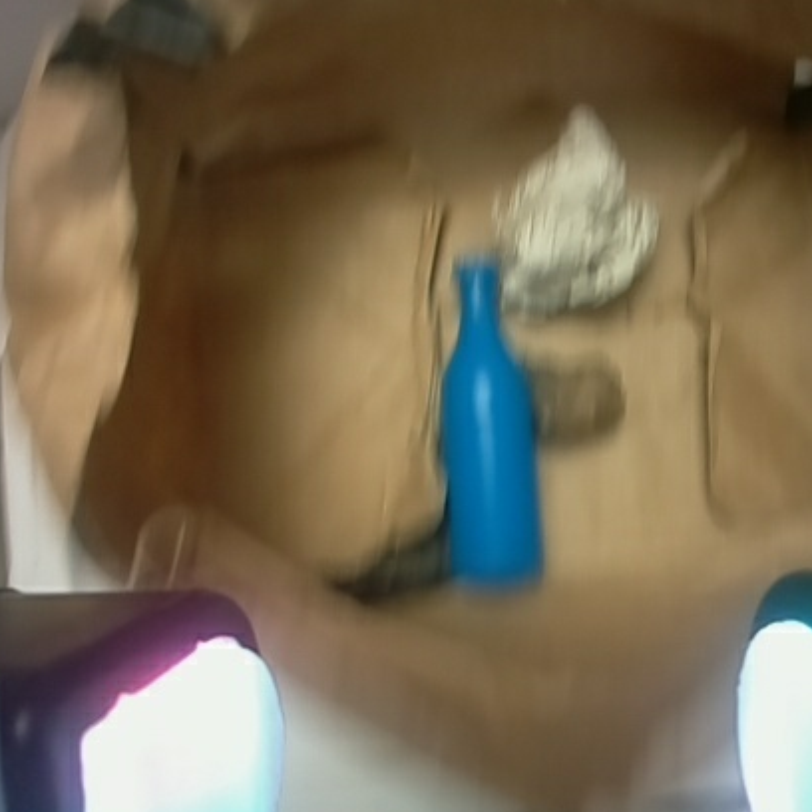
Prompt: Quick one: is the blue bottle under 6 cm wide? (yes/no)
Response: yes

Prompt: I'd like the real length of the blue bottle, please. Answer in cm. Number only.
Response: 11.1

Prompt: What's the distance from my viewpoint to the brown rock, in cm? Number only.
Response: 22.0

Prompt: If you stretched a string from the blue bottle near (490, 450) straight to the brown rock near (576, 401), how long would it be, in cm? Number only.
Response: 3.3

